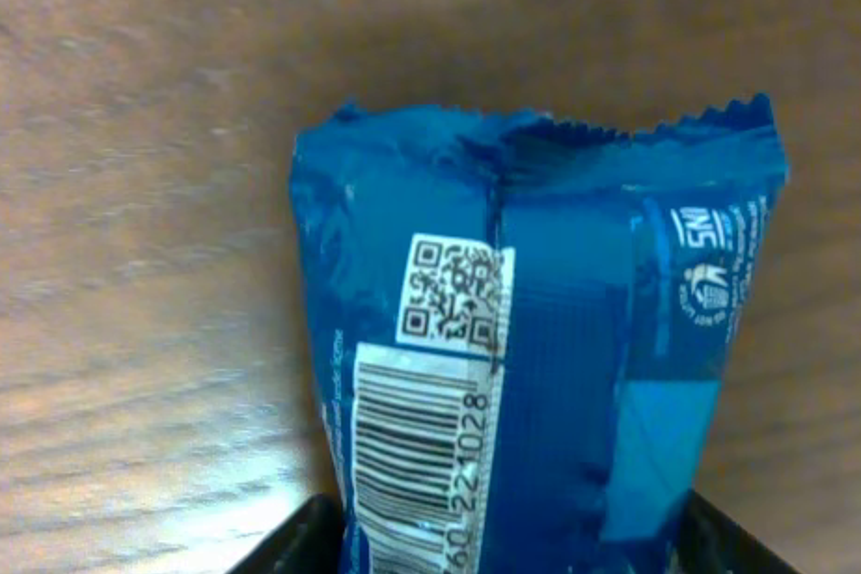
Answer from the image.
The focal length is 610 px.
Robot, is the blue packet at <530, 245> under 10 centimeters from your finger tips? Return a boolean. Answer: True
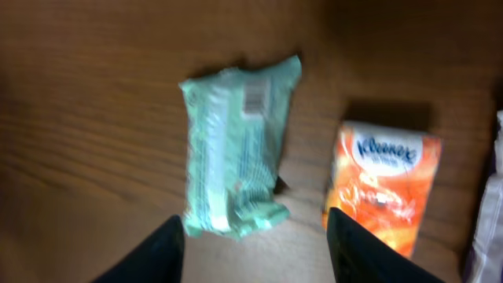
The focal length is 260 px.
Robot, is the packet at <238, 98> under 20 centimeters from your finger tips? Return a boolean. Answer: True
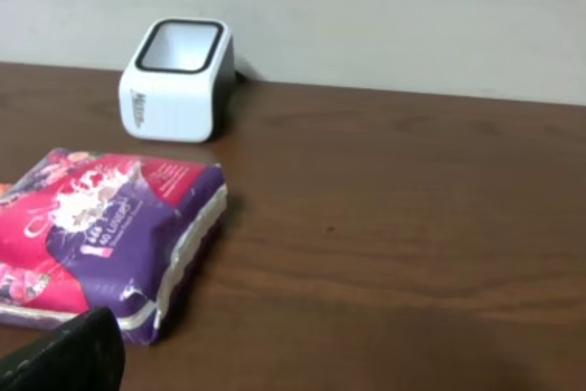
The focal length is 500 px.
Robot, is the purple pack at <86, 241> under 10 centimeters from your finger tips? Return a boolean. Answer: False
